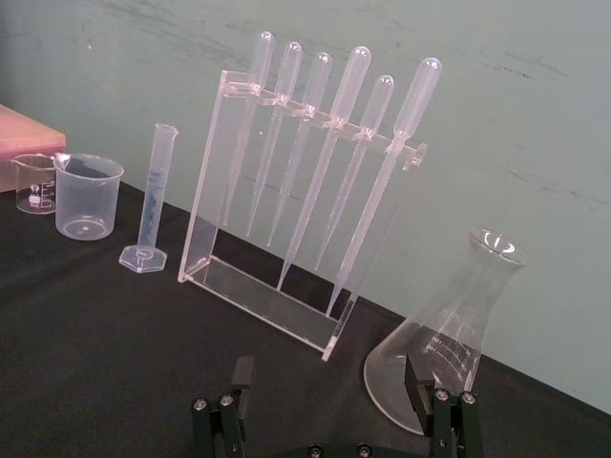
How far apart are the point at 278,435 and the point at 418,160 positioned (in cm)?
20.6

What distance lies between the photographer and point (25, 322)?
25.8 cm

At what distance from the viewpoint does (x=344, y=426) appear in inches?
10.50

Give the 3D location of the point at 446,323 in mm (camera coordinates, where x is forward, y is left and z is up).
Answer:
(271, -99, -64)

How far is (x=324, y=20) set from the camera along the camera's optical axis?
580 millimetres

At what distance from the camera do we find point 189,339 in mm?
292

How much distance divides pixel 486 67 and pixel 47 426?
24.20 inches

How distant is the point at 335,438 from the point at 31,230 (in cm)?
32.1

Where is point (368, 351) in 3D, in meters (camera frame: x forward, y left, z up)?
(0.344, -0.055, -0.107)

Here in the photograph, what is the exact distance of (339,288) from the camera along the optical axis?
313mm

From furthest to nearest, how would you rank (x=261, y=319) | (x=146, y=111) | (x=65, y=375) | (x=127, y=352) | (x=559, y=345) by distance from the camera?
(x=146, y=111), (x=559, y=345), (x=261, y=319), (x=127, y=352), (x=65, y=375)

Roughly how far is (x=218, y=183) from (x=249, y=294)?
10.6 cm

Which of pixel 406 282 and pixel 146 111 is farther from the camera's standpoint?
pixel 146 111

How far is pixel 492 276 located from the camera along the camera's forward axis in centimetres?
24.3

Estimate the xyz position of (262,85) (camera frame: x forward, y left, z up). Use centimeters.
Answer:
(28.1, 3.5, 11.2)

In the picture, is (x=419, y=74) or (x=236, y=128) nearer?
(x=419, y=74)

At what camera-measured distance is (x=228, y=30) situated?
635 millimetres

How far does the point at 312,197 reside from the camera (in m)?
0.303

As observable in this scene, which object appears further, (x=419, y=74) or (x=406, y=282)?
(x=406, y=282)

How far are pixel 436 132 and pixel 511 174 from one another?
0.127m

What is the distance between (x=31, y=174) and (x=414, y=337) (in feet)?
1.230

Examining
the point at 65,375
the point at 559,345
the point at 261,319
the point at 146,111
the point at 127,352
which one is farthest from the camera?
the point at 146,111

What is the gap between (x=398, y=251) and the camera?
0.659 meters
